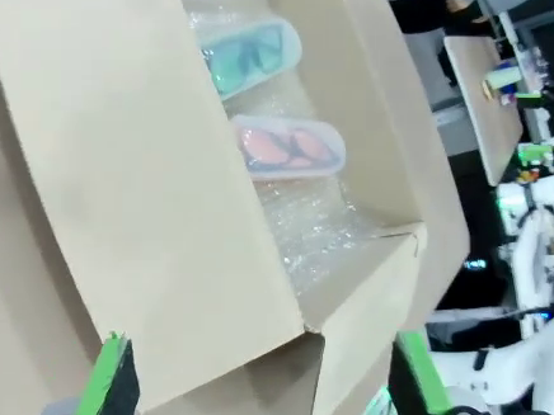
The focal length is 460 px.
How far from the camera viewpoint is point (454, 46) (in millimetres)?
1722

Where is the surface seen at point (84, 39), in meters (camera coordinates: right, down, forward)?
(-0.119, -0.107, 0.260)

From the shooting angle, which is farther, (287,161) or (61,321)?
(287,161)

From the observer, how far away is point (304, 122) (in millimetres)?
488

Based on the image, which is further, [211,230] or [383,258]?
[383,258]

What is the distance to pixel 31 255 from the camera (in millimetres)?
274

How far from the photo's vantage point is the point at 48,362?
0.873 feet

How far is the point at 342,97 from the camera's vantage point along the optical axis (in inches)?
20.65

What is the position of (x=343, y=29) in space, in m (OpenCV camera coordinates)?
(0.078, -0.202, 0.496)

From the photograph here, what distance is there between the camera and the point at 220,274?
0.952ft

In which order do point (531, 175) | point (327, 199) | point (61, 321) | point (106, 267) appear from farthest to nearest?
1. point (531, 175)
2. point (327, 199)
3. point (61, 321)
4. point (106, 267)

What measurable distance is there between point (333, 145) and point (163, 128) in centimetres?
25.8

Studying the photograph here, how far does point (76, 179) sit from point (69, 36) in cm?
9.3

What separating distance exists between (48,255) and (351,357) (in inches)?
10.61

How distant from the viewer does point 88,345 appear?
0.955 feet

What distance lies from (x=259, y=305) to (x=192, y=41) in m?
0.18

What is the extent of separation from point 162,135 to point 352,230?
1.077 ft

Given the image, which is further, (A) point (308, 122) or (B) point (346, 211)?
(B) point (346, 211)

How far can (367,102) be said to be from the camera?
510 mm

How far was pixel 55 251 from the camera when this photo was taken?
0.944 ft

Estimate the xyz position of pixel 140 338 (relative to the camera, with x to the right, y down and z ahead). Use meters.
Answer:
(-0.083, 0.080, 0.266)

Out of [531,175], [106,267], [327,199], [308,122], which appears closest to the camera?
[106,267]

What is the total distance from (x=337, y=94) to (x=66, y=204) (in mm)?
361
